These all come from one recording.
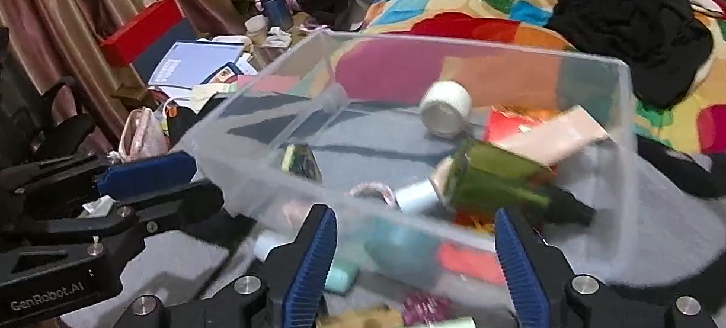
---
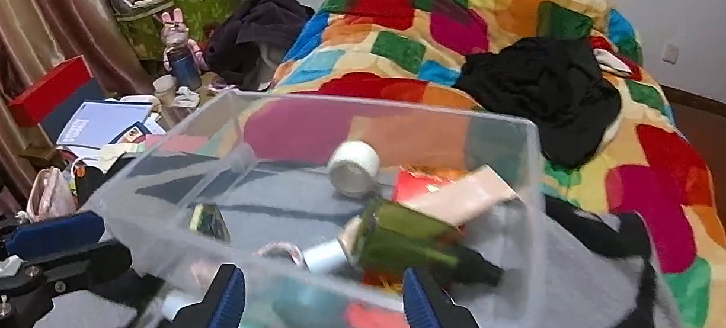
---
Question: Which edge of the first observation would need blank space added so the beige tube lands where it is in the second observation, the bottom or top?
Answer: top

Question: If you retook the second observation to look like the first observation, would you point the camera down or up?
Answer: down

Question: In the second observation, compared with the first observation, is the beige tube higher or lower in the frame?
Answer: lower

